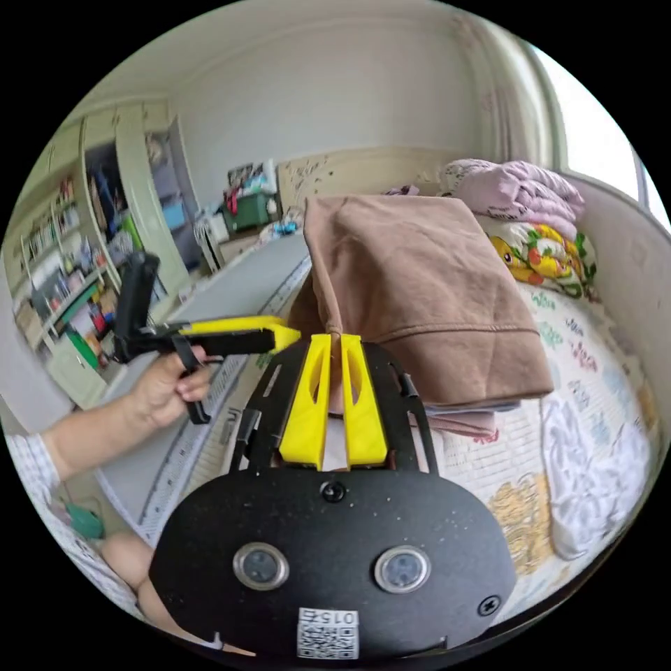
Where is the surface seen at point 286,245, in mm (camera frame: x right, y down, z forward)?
(-305, -610, 1201)

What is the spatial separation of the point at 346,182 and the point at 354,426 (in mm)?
2305

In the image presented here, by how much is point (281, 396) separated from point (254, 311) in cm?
61.9

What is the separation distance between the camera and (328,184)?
1.71 metres

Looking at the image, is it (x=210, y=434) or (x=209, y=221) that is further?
(x=209, y=221)

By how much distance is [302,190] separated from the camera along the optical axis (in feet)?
5.87

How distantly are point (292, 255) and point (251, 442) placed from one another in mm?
1087

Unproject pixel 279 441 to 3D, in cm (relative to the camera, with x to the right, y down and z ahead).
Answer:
(-1.9, 3.6, 6.2)

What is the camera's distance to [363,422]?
69 millimetres

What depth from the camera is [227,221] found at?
1841mm

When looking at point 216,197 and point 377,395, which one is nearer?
point 377,395

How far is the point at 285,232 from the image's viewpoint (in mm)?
1538

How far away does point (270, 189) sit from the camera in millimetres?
1709

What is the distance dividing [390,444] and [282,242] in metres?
1.48

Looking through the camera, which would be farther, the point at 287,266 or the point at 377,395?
the point at 287,266

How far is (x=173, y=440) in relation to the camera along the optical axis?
31.5cm

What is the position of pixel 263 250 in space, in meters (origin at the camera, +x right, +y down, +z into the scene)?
(-0.476, -0.596, 1.220)

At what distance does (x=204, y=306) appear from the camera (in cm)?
73.9

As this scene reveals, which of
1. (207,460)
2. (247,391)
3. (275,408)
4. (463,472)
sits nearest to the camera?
(275,408)

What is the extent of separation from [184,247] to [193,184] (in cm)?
94.1

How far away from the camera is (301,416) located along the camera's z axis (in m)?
0.07

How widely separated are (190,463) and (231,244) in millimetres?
2067

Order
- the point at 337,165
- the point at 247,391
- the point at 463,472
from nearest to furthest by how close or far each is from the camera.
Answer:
1. the point at 463,472
2. the point at 247,391
3. the point at 337,165
